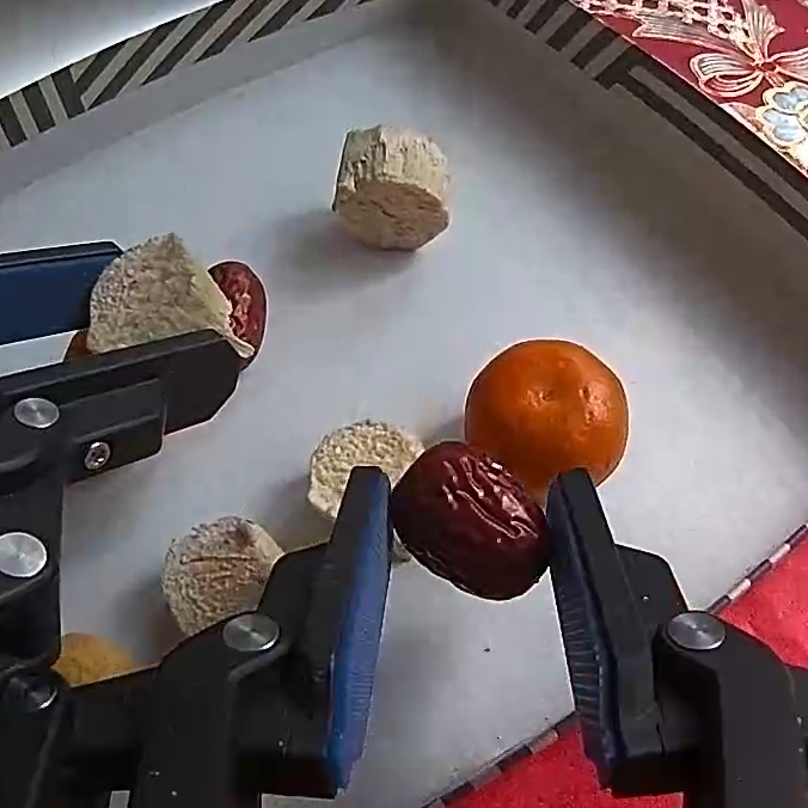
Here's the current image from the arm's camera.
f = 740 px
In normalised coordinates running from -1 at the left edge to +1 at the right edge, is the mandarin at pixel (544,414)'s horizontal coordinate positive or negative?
positive
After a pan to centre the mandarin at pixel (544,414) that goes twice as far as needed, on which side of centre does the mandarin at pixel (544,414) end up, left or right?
left
